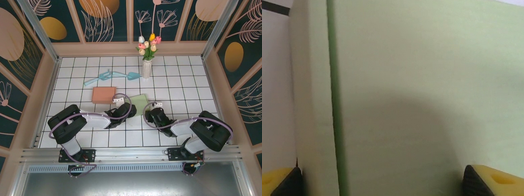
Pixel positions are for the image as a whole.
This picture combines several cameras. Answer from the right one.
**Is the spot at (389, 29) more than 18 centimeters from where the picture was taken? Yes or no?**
no

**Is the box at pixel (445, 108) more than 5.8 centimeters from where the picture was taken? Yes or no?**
yes

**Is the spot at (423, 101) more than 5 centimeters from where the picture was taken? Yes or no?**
yes

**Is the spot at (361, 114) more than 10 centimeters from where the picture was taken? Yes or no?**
no

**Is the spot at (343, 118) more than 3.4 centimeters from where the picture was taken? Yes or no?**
yes

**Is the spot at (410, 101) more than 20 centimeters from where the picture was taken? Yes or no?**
no

